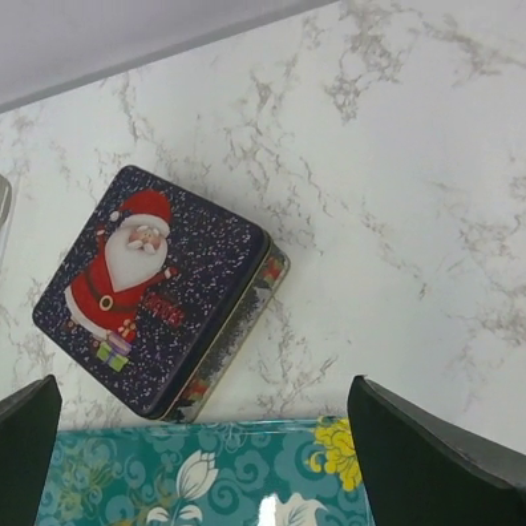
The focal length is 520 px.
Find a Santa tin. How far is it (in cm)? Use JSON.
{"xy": [161, 288], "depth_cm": 40.5}
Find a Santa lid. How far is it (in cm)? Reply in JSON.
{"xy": [146, 209], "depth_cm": 43.6}
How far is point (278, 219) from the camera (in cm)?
45.0
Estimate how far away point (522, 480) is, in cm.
7.5
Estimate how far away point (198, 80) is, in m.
0.542
